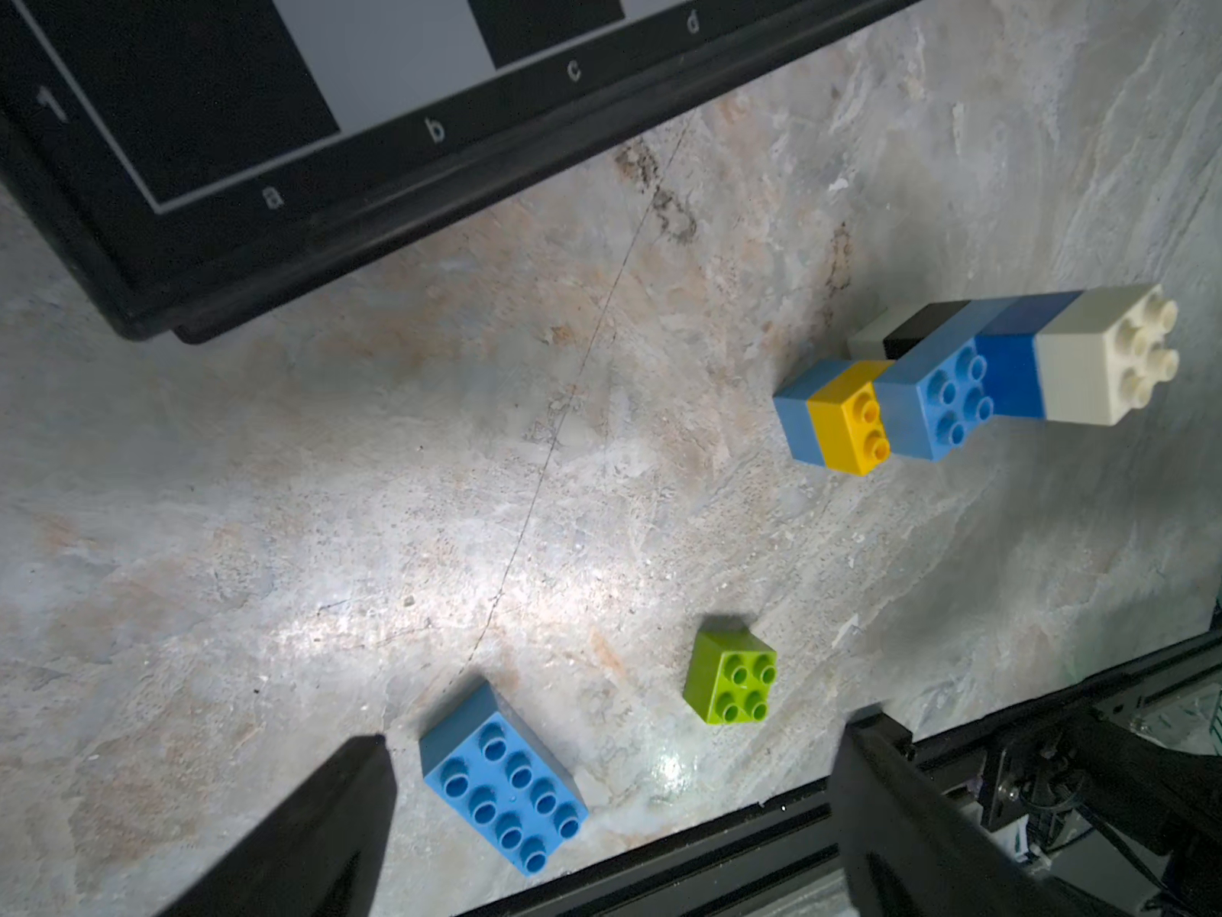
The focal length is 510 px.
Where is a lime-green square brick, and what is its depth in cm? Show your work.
Position in the image: (733, 663)
Edge pixels: (689, 668), (771, 686)
Size in pixels = √((771 − 689)² + (686 − 668)²) = 84 px
Physical size ≈ 3.6 cm
Depth = focal length × physical size / size in pixels = 510 × 3.6 / 84 = 21.9 cm
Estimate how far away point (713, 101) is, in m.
0.192
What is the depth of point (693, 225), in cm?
19.7
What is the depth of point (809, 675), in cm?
26.8
